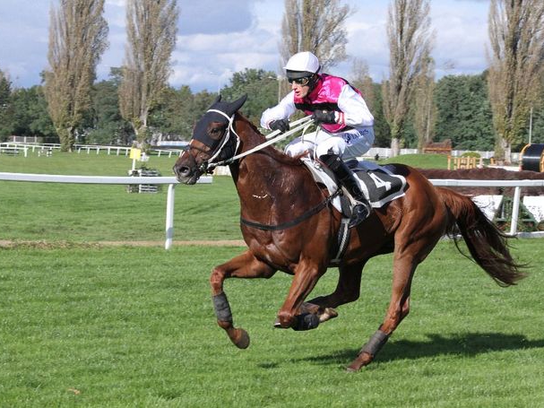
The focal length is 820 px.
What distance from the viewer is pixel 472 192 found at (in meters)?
15.2

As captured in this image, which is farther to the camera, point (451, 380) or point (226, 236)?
point (226, 236)

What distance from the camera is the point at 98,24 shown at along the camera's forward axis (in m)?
53.7

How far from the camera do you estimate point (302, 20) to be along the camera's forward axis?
142ft

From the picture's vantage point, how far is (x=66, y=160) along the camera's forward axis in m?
46.3

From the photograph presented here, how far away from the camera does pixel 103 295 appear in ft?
26.8

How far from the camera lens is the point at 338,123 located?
5.87 meters

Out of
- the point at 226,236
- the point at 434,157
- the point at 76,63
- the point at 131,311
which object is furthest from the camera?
the point at 76,63

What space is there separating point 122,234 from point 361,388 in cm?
1011

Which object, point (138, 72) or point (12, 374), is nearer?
point (12, 374)

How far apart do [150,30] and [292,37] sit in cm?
1119

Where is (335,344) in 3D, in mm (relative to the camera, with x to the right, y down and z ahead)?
(517, 1144, 6632)

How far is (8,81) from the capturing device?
8018 cm

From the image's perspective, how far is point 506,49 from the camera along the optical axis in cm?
3855

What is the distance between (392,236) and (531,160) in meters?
26.5

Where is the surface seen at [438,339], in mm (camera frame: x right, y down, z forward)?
(1428, 1159, 6979)

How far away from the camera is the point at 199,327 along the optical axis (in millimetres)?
7037

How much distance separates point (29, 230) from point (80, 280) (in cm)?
636

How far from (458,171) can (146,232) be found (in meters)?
6.63

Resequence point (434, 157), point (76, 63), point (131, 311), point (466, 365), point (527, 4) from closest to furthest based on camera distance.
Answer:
point (466, 365) < point (131, 311) < point (527, 4) < point (434, 157) < point (76, 63)

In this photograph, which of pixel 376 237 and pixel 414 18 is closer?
pixel 376 237

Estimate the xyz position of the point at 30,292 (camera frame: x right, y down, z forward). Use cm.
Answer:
(-240, 88, 812)

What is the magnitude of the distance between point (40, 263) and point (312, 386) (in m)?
5.42
